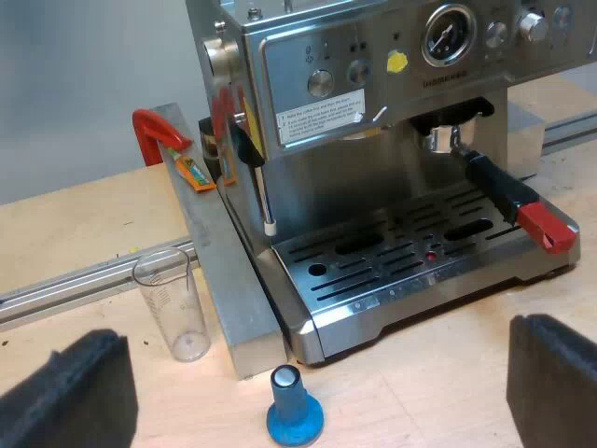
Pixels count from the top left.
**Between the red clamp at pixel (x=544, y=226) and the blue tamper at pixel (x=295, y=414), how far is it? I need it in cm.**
25.0cm.

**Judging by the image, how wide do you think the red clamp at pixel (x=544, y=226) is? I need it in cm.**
2.4cm.

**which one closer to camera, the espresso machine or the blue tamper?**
The blue tamper.

